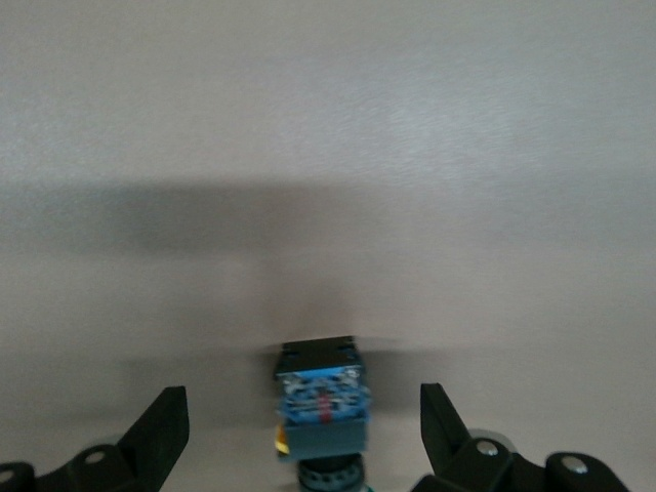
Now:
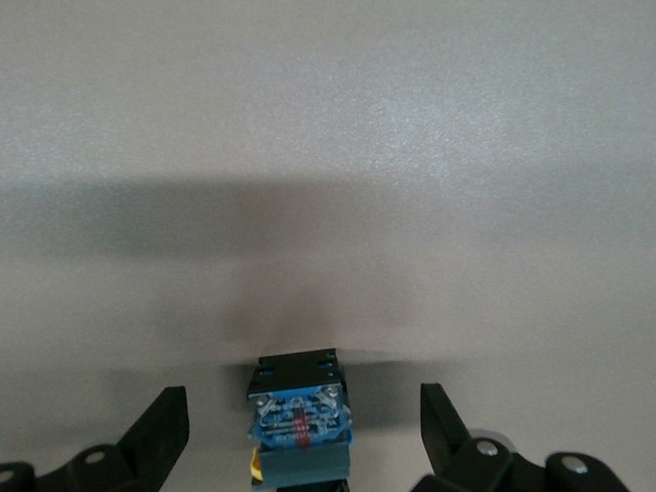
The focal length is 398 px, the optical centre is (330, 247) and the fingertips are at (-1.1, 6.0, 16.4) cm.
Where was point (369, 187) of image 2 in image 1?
[387, 188]
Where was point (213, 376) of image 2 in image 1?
[239, 360]
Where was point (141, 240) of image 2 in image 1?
[158, 237]
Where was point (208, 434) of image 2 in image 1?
[234, 412]
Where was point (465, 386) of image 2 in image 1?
[471, 373]
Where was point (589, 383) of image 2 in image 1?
[586, 373]
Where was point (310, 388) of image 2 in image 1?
[332, 369]
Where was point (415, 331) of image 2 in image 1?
[427, 321]
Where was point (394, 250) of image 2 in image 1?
[408, 246]
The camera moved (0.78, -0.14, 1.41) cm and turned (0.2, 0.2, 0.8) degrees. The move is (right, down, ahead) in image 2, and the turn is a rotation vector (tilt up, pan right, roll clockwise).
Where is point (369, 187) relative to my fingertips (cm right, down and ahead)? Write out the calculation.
In image 1: (387, 188)
Lens distortion: small
Corrected for the turn = (387, 188) rotated by (-0.2, -0.2, -0.8) degrees = (385, 189)
Shift in x = 385 - 369 = 16 px
Pixels from centre = 385 - 330 = 55 px
Depth = (focal length * move right - pixels from centre * move ahead) / shift = (398 * 0.78 - 55 * 1.41) / 16 = (310.44 - 77.55) / 16 = 232.89 / 16 = 14.6 cm
Right of the camera = (x - centre x) * depth / focal length = (369 - 330) * 14.6 / 398 = 1.4 cm
Down from the camera = (y - centre y) * depth / focal length = (187 - 247) * 14.6 / 398 = -2.2 cm
From the fingertips = (right, down, depth) - fingertips = (1.4, -2.2, 14.6) - (-1.1, 6.0, 16.4) = (2.5, -8.2, -1.8) cm
Between the fingers? no
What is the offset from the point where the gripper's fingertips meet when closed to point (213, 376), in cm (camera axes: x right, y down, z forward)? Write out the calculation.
In image 1: (239, 360)
Lens distortion: small
Corrected for the turn = (239, 360) rotated by (-0.2, -0.2, -0.8) degrees = (239, 363)
Shift in x = 239 - 213 = 26 px
Pixels from centre = 239 - 330 = -91 px
Depth = (focal length * move right - pixels from centre * move ahead) / shift = (398 * 0.78 - (-91) * 1.41) / 26 = (310.44 - (-128.31)) / 26 = 438.75 / 26 = 16.9 cm
Right of the camera = (x - centre x) * depth / focal length = (213 - 330) * 16.9 / 398 = -5.0 cm
Down from the camera = (y - centre y) * depth / focal length = (376 - 247) * 16.9 / 398 = 5.5 cm
From the fingertips = (right, down, depth) - fingertips = (-5.0, 5.5, 16.9) - (-1.1, 6.0, 16.4) = (-3.9, -0.5, 0.5) cm
Between the fingers? maybe
